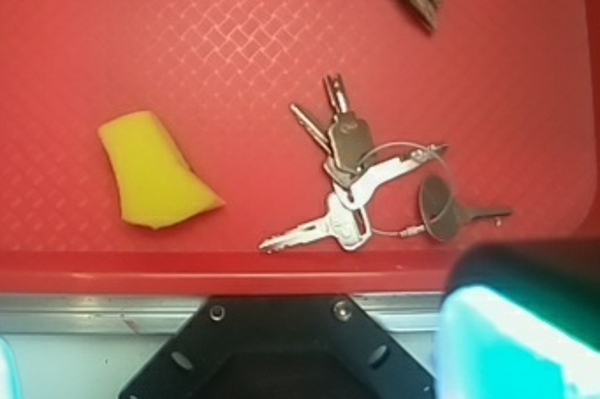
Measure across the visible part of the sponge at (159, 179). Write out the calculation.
Physical span ≈ 5.4 cm
Opposite edges: (133, 113), (178, 224)
Apparent span = √((178 - 133)² + (224 - 113)²) = 120 px
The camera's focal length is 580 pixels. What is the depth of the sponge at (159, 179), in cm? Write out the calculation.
Depth = focal length · physical span / apparent span = 580 · 5.4 / 120 = 26.1 cm
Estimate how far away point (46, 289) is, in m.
0.269
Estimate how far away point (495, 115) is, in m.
0.297
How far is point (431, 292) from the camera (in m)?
0.278
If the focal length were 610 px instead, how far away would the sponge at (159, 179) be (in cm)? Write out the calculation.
Depth = focal length · physical span / apparent span = 610 · 5.4 / 120 = 27.4 cm
